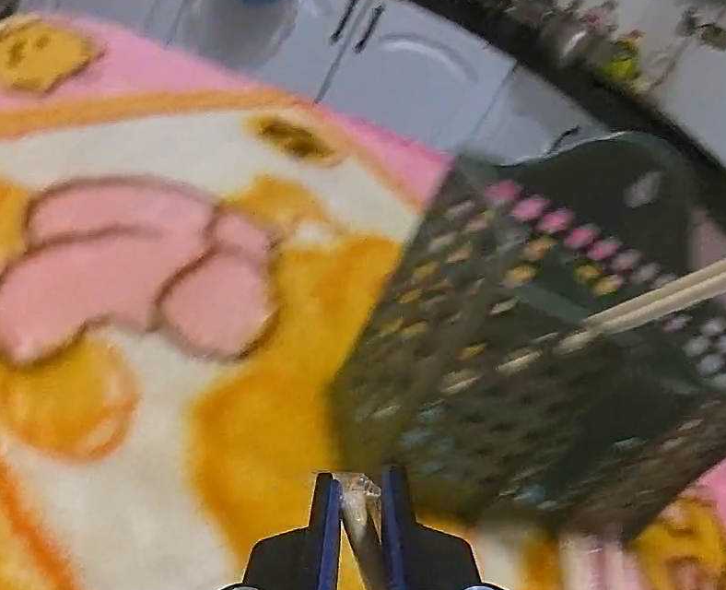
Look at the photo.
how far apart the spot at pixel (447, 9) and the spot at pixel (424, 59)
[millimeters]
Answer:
Approximately 143 millimeters.
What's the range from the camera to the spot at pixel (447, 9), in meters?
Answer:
1.264 meters, roughly.
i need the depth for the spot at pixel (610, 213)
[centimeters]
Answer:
Somewhere near 22.6 centimeters.
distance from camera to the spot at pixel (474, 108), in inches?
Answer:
It's roughly 55.6 inches from the lens.
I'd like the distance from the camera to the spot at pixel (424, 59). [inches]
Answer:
52.4 inches.
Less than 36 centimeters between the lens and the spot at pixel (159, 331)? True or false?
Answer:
True.
